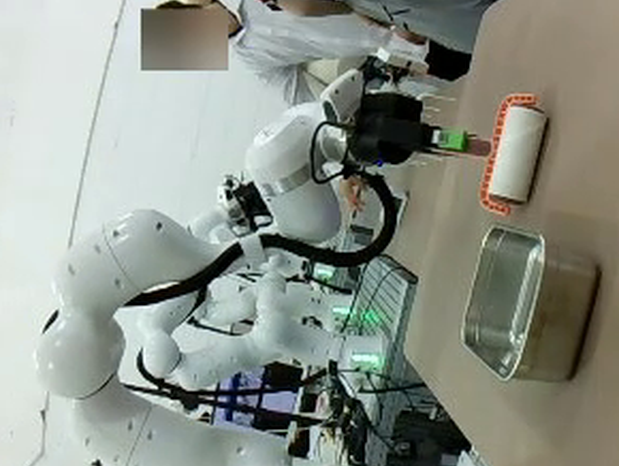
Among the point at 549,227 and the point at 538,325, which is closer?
the point at 538,325

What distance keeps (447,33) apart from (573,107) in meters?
1.723

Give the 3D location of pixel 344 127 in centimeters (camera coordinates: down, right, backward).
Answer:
(-14.0, 4.5, -101.5)

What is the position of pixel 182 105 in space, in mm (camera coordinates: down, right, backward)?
(-829, -832, -4952)

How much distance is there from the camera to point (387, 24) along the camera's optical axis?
8.228ft

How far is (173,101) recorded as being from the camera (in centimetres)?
493.1

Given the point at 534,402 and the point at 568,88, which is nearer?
the point at 534,402

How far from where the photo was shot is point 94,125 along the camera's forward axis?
4.787 meters

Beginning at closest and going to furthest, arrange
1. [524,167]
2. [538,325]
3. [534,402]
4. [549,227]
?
[538,325]
[534,402]
[549,227]
[524,167]

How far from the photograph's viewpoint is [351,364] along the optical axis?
224.2 cm

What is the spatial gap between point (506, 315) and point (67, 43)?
441.7cm

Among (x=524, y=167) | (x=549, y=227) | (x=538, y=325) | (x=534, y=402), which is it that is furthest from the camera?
(x=524, y=167)

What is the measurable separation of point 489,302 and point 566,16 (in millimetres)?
345

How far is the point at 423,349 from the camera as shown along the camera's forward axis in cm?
113.1

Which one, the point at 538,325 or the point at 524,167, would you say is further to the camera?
the point at 524,167

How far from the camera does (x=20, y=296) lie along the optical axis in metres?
4.724

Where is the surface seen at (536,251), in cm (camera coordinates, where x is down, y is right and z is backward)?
(1.5, 20.5, -67.6)

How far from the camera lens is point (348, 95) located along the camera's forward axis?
40.07 inches

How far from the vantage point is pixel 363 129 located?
3.235 ft

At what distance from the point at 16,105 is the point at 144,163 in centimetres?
91.9

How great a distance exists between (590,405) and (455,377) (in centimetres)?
39.0

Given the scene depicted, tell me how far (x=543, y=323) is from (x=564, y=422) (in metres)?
0.090

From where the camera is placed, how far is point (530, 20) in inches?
38.53
